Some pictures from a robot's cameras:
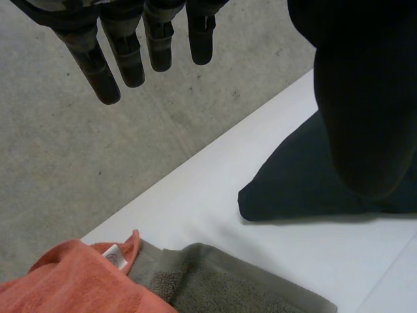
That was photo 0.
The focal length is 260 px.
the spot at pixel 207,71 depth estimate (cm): 69
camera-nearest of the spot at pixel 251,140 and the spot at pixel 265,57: spot at pixel 251,140
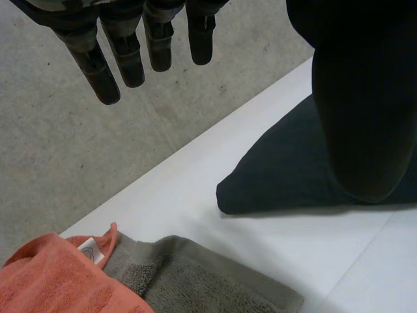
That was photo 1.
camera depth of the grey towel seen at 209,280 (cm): 22
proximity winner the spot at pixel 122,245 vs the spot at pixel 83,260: spot at pixel 83,260
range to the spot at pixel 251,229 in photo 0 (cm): 30
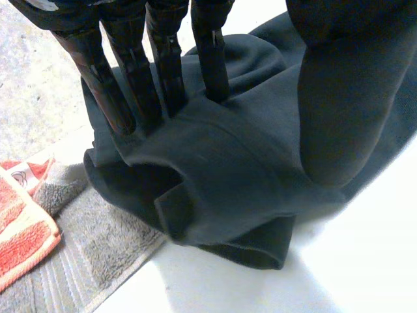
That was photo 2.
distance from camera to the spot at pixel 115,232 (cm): 19
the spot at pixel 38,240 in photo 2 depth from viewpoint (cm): 21
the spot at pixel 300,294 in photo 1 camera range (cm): 18
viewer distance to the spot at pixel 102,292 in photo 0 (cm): 28
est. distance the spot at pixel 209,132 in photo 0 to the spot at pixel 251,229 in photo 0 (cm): 45
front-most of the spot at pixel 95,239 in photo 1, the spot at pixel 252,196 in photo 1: spot at pixel 252,196 in photo 1
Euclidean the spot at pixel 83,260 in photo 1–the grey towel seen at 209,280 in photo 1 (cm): 17
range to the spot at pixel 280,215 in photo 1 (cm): 27
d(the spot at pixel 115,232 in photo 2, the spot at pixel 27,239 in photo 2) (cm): 9
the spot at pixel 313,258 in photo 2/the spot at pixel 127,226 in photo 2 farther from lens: spot at pixel 127,226 in photo 2
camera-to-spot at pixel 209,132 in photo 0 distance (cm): 72
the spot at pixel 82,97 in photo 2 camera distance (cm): 60
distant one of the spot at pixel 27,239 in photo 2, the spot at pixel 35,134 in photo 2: spot at pixel 35,134 in photo 2
